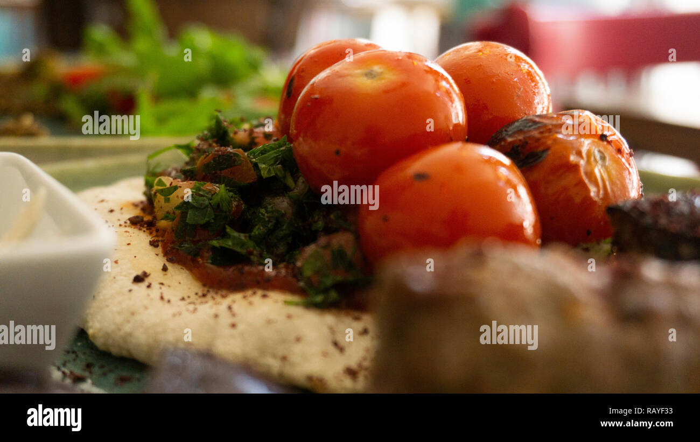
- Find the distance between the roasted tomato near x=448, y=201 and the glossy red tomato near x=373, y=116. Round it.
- 1 in
